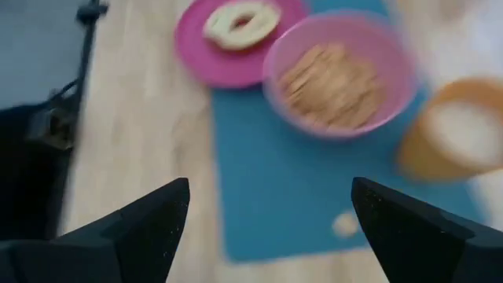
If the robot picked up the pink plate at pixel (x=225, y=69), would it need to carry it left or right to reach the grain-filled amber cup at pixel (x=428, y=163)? right
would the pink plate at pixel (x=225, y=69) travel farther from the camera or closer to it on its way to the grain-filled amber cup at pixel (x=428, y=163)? closer
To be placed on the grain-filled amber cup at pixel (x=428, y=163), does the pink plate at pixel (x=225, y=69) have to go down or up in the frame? down
